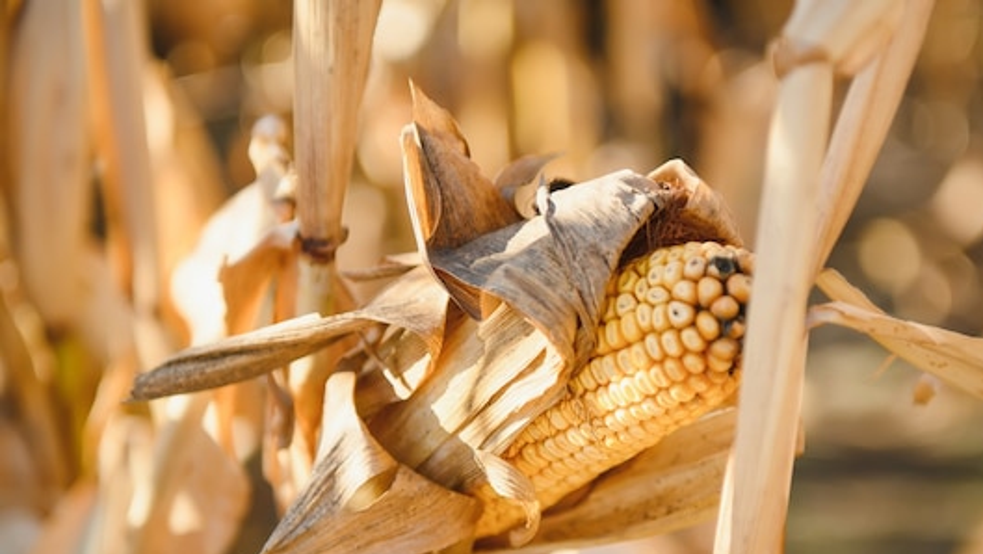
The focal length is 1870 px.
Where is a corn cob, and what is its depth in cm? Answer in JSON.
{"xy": [643, 367], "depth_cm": 51.8}
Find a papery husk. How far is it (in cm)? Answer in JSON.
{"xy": [463, 352], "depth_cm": 56.3}
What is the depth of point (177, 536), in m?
0.74
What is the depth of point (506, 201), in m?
0.58
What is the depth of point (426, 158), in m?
0.55
